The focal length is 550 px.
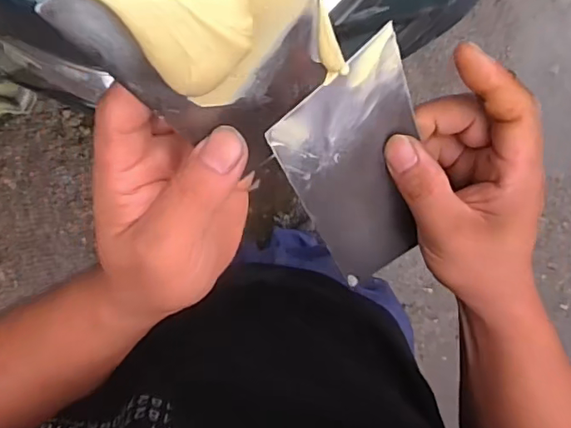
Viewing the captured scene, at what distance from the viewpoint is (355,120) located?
0.26 meters

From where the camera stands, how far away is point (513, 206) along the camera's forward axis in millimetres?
272

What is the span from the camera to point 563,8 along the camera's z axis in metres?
1.36

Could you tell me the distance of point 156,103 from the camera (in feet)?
0.63

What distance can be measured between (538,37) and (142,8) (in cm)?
143.7

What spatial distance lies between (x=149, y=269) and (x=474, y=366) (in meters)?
0.23

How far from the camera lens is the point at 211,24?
0.16 metres

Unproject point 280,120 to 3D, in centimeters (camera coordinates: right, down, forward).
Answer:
(-0.2, -4.2, 24.5)

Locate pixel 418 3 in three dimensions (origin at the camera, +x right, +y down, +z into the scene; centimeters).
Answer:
(16.7, -26.4, 68.6)

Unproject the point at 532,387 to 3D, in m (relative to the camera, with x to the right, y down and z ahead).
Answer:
(0.152, 0.107, 0.336)

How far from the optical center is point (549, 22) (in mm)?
1359

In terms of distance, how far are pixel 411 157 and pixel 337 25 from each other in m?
0.40

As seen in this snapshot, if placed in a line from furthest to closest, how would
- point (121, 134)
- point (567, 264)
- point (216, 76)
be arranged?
point (567, 264)
point (121, 134)
point (216, 76)

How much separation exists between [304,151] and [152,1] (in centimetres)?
12.4

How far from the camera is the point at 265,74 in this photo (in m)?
0.21

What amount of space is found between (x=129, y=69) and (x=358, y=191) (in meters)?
0.15

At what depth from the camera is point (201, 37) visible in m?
0.16

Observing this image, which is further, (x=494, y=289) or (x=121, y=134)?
(x=494, y=289)

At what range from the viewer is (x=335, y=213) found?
0.29 metres

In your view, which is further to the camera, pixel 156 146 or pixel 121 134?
pixel 156 146

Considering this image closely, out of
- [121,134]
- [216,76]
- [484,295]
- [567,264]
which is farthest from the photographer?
[567,264]

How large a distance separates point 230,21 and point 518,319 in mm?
244
